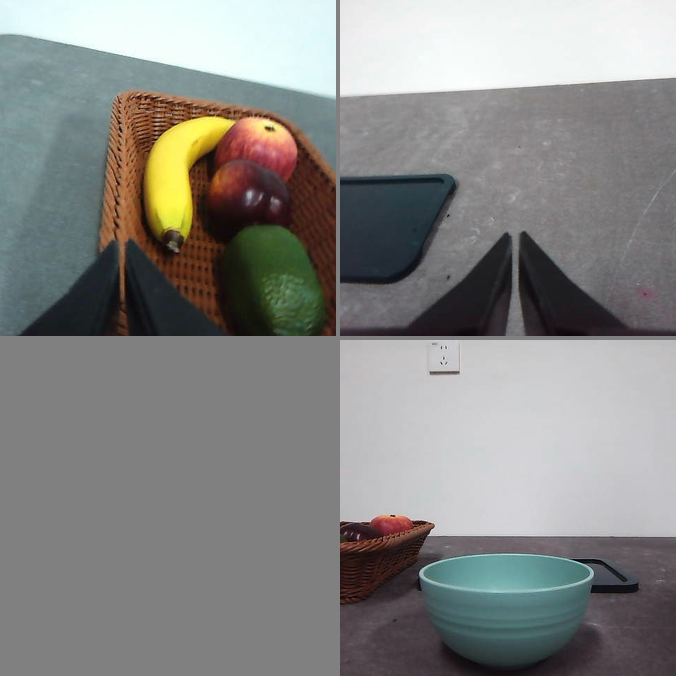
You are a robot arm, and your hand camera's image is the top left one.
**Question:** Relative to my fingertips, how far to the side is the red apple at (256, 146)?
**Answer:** For the red apple at (256, 146): 113 millimeters right.

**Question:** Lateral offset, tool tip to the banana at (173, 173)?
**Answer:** Around 39 millimeters right.

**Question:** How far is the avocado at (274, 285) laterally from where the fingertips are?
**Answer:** It's 83 millimeters right.

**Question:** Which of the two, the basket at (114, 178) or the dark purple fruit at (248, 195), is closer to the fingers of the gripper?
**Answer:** It would be the basket.

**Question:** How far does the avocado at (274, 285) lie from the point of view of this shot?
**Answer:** Roughly 207 millimeters from the viewpoint.

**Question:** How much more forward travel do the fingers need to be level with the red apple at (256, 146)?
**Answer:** Something like 197 millimeters.

